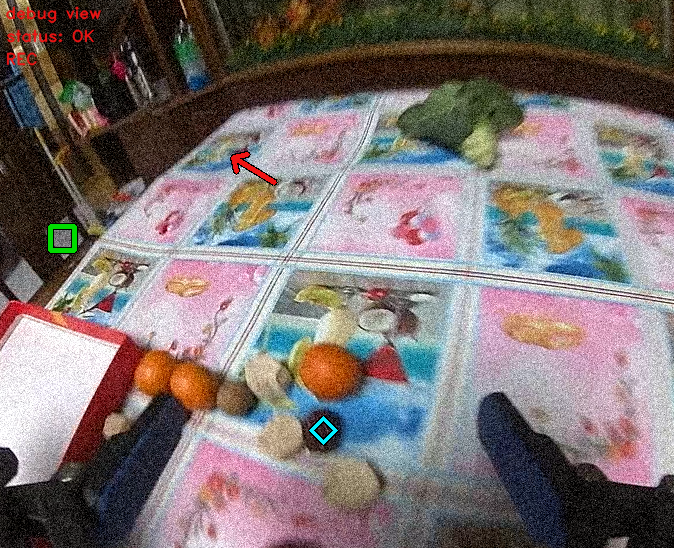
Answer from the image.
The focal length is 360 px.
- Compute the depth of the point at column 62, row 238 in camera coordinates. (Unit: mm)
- Looking through the camera, the point at column 62, row 238 is about 2507 mm away.
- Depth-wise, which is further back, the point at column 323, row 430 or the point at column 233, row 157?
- Of the point at column 323, row 430 and the point at column 233, row 157, the one sitting further away is the point at column 233, row 157.
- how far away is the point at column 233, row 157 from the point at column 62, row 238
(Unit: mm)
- The 3D distance between the point at column 62, row 238 and the point at column 233, row 157 comes to 3062 mm.
